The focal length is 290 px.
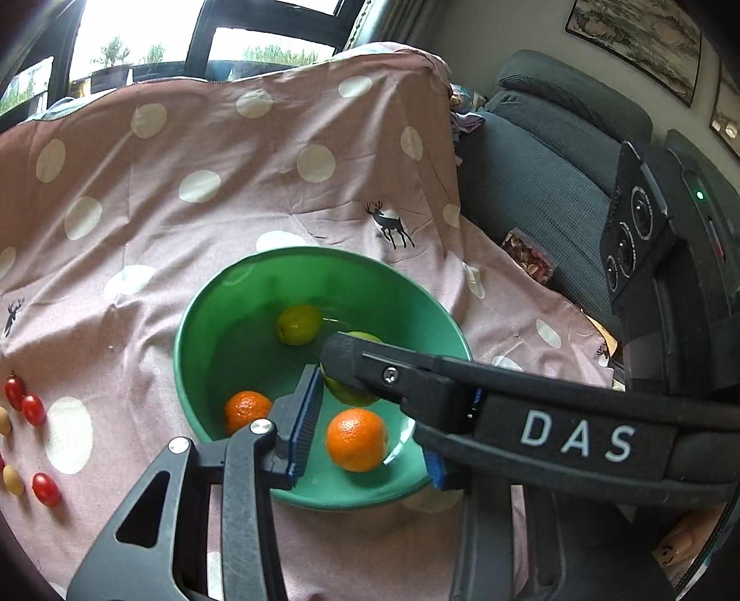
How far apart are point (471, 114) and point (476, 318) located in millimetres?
602

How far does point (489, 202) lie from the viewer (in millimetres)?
570

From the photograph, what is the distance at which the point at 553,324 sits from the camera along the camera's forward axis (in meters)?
0.477

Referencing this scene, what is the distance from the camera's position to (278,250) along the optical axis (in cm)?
22.3

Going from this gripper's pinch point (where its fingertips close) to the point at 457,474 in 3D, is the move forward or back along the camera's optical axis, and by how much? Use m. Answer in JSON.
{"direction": "back", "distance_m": 0.067}

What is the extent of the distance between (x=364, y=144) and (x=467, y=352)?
40.8 cm

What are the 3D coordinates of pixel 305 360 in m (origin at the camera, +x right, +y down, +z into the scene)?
(-0.058, 0.052, 0.245)

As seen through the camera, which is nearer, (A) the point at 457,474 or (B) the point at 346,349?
(A) the point at 457,474

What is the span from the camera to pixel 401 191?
48.5 cm

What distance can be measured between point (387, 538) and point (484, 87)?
4.184 feet

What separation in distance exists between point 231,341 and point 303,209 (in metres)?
0.272

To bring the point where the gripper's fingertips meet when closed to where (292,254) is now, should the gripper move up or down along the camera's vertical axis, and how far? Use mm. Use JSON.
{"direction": "up", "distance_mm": 76}

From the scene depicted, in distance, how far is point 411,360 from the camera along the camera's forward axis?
83mm

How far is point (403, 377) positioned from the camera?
7.8 centimetres

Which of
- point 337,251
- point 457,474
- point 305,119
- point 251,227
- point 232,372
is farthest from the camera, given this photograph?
point 305,119

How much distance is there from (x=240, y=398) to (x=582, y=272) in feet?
2.075

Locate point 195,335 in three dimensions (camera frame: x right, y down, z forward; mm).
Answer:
(-116, 22, 161)

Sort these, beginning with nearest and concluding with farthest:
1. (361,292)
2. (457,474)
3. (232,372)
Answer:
(457,474) → (232,372) → (361,292)

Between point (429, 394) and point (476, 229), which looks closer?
point (429, 394)

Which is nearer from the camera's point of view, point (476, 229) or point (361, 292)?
point (361, 292)

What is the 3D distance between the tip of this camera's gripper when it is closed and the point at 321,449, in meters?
0.104

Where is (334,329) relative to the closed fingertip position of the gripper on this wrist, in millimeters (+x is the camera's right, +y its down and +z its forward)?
(-35, -9, 141)

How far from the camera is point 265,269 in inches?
8.81

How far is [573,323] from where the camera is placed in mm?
464

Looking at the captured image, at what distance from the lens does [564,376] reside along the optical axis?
367 millimetres

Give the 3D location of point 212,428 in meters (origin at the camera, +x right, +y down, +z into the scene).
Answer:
(-0.097, 0.077, 0.141)

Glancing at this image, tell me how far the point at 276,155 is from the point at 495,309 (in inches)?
17.61
